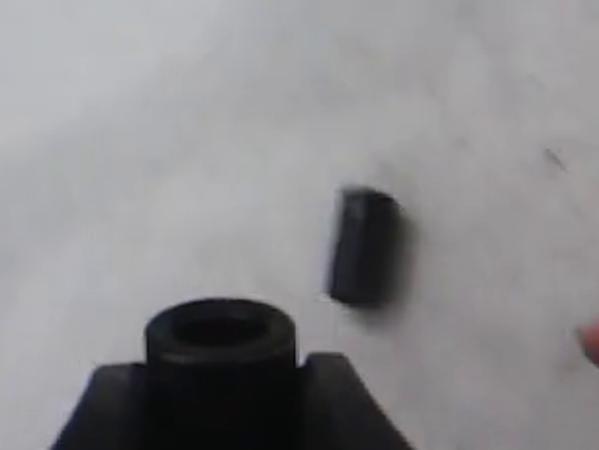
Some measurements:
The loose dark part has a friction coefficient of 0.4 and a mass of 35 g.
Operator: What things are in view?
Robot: Two dark cylinder-like parts, black gripper jaws, a fingertip, a pale surface
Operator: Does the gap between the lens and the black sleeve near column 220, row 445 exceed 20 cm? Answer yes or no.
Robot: No
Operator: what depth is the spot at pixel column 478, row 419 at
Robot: 26.5 cm
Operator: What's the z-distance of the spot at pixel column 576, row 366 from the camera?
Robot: 25.8 cm
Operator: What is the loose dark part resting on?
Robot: The loose dark part is lying on a pale, whitish surface.
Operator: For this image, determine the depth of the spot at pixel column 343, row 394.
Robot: 10.8 cm
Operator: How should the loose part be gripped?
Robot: Across its narrow width, gently so it doesn't roll
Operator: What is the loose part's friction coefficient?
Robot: 0.4
